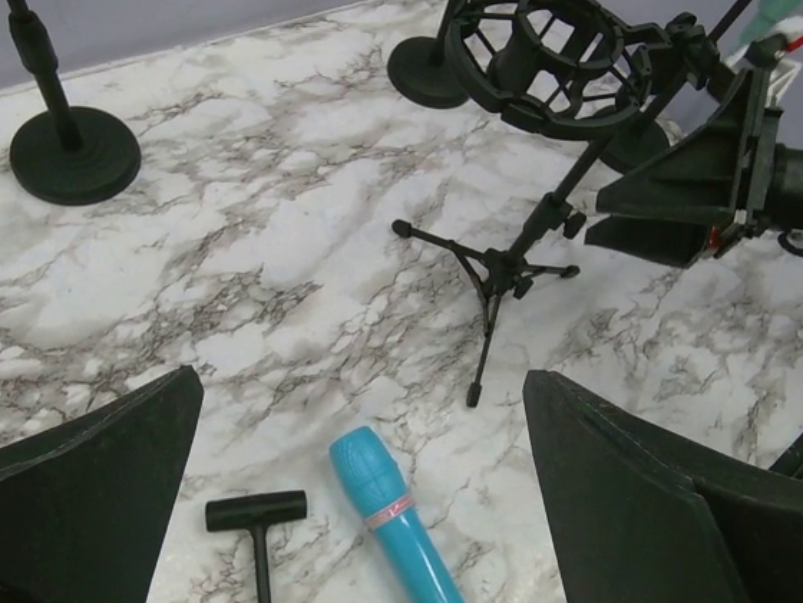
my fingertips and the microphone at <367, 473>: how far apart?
11.0 in
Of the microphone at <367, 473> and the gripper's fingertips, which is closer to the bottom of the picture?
the microphone at <367, 473>
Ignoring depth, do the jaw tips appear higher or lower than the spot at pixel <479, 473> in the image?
higher
